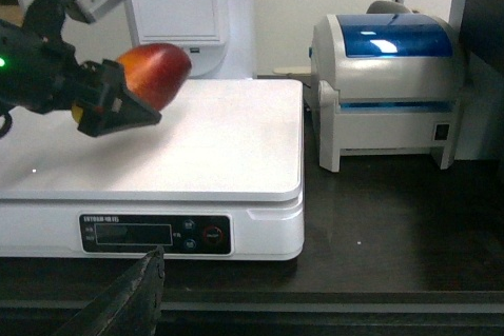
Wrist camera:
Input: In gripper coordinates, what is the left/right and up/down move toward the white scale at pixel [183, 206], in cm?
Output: left 11cm / down 14cm
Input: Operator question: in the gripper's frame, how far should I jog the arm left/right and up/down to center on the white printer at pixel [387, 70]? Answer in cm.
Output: right 9cm / down 8cm
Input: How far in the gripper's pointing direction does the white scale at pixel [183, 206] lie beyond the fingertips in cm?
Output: 22cm
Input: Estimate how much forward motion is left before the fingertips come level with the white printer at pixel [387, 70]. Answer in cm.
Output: 40cm
